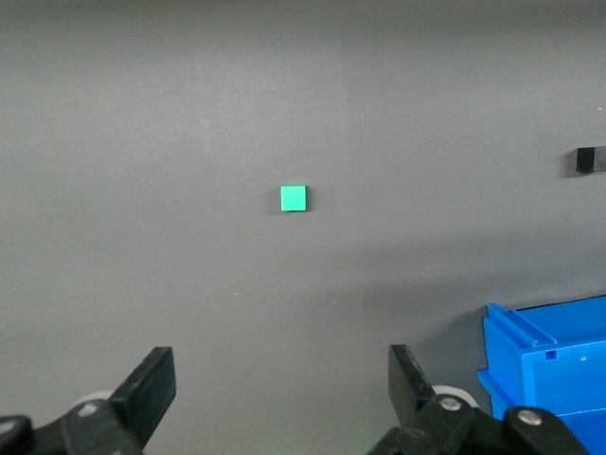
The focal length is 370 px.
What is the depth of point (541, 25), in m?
0.52
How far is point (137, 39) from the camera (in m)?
0.53
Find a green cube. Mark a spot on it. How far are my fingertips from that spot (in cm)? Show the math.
Where the fingertips would meet: at (282, 370), depth ≈ 16.4 cm
Green cube: at (294, 194), depth ≈ 55.6 cm
Ahead = object depth − fingertip depth = 55.6 − 16.4 = 39.2 cm
Right of the fingertips ≈ -0.8 cm
Down from the fingertips ≈ -11.8 cm
Straight-line distance = √(ahead² + right² + down²) = √(39.2² + (-0.8)² + (-11.8)²) = 40.9 cm
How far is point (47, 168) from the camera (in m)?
0.56
